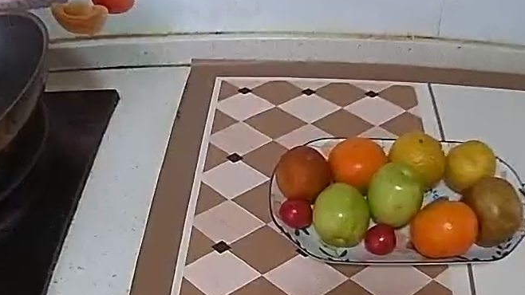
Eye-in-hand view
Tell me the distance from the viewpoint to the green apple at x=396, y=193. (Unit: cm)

43.4 centimetres or so.

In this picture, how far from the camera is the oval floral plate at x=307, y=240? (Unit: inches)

18.3 inches.

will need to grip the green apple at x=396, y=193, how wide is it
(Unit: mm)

Something like 51 millimetres.

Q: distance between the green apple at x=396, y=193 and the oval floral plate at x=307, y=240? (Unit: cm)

Around 9.6 centimetres.

